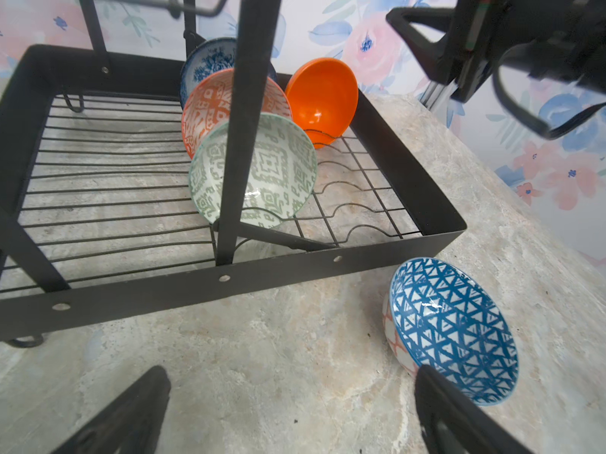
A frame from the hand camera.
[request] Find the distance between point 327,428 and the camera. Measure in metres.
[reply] 0.196
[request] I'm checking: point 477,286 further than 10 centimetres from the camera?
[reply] Yes
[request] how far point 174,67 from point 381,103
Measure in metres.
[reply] 0.441
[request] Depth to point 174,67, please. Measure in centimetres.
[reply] 31.4
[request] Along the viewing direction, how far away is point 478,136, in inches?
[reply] 24.8
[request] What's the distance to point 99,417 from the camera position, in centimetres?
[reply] 6.5
